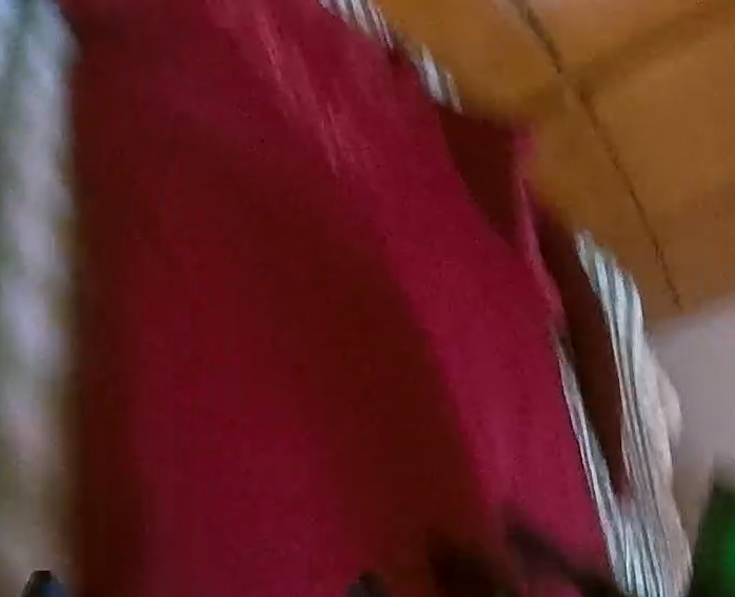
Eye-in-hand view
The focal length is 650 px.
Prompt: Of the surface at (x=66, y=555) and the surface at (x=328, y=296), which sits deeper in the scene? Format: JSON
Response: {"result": "surface at (x=328, y=296)"}

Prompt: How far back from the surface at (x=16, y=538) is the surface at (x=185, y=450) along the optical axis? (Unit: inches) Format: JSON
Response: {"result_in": 1.9}

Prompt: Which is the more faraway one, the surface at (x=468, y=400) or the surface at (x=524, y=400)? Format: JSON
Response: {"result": "surface at (x=524, y=400)"}

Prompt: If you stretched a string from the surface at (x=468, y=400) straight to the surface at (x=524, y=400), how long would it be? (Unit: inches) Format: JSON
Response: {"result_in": 3.7}

